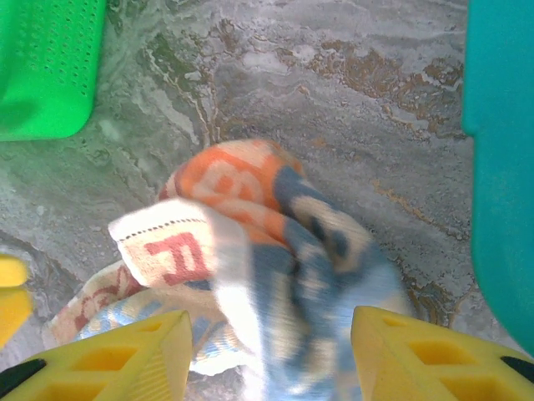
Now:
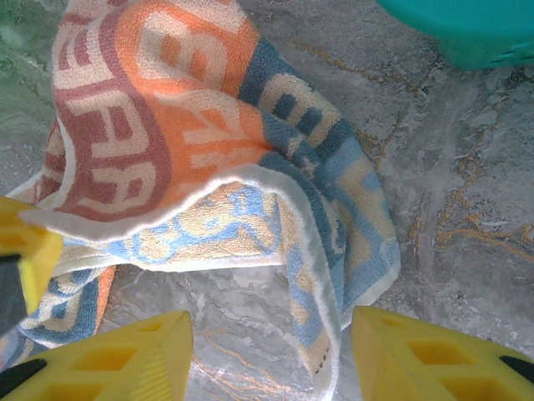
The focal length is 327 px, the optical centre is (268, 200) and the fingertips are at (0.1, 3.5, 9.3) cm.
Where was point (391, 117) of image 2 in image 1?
[467, 276]
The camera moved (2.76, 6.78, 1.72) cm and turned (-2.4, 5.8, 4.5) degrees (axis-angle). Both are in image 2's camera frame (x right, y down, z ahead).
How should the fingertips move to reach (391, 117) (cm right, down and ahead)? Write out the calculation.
Same point in image 1: (467, 276)
Lens distortion: small
Without the rotation = (467, 276) rotated by (2.4, -5.8, -4.5) degrees = (427, 244)
Shift in y = 244 - 117 = 127 px
Pixels from centre = 244 - 200 = 44 px
Depth = (focal length * move down - pixels from centre * move ahead) / shift = (327 * 6.78 - 44 * 1.72) / 127 = (2217.06 - 75.68) / 127 = 2141.38 / 127 = 16.9 cm
Right of the camera = (x - centre x) * depth / focal length = (391 - 268) * 16.9 / 327 = 6.4 cm
Down from the camera = (y - centre y) * depth / focal length = (117 - 200) * 16.9 / 327 = -4.3 cm
Offset = (right, down, depth) - fingertips = (6.4, -4.3, 16.9) - (0.1, 3.5, 9.3) = (6.3, -7.8, 7.6) cm
Between the fingers? no
